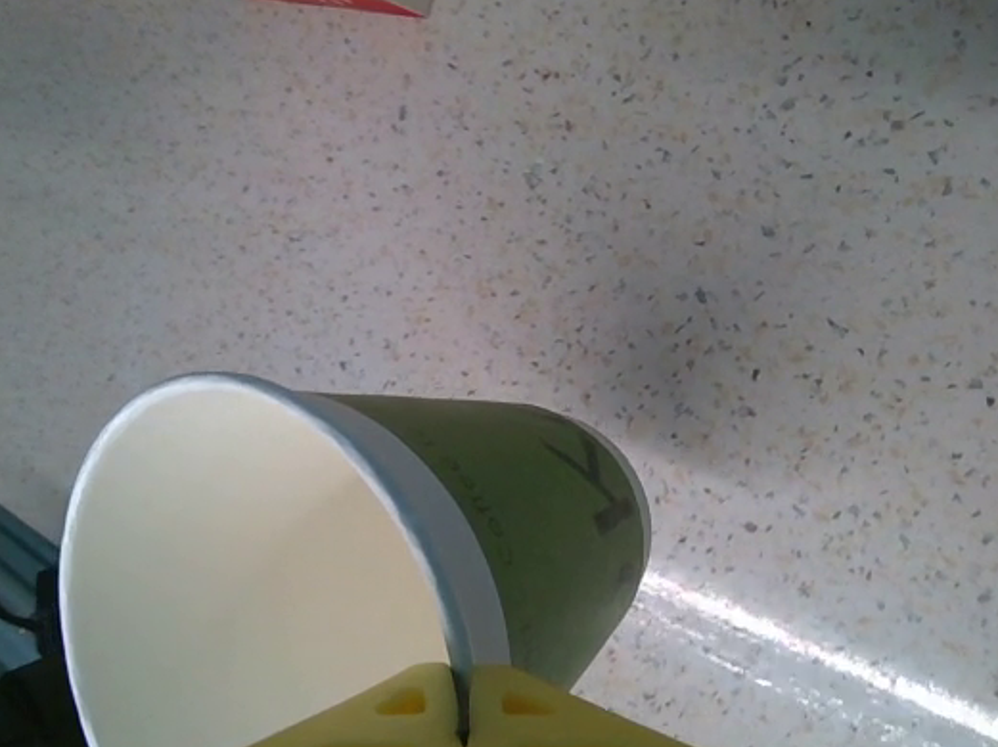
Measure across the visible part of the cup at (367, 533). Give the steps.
Actual span ~ 11.4 cm
Opposite edges: (64, 634), (617, 451)
Span in pixels = sqrt((617 - 64)**2 + (634 - 451)**2) = 582 px
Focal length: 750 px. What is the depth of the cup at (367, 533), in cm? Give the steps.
Distance = focal length * actual span / span in pixels = 750 * 11.4 / 582 = 14.7 cm
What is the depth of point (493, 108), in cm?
26.5
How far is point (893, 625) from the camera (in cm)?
21.7
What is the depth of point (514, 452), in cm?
12.6
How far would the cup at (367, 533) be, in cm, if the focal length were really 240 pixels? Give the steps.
Distance = focal length * actual span / span in pixels = 240 * 11.4 / 582 = 4.7 cm
